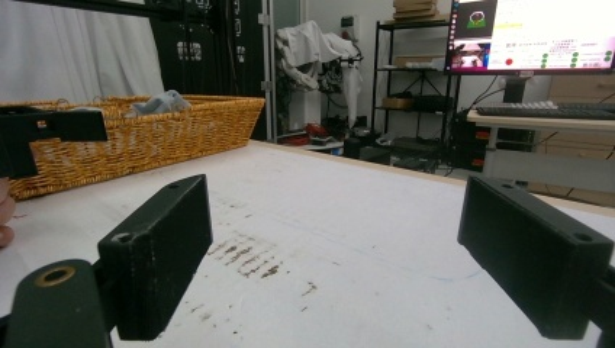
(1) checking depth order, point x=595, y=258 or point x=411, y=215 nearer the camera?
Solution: Point x=595, y=258.
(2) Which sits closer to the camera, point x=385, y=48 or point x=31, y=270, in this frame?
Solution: Point x=31, y=270.
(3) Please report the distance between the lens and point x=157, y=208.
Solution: 78 mm.
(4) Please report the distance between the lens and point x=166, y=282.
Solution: 73 mm.
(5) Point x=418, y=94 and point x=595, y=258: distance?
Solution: 3366 mm.
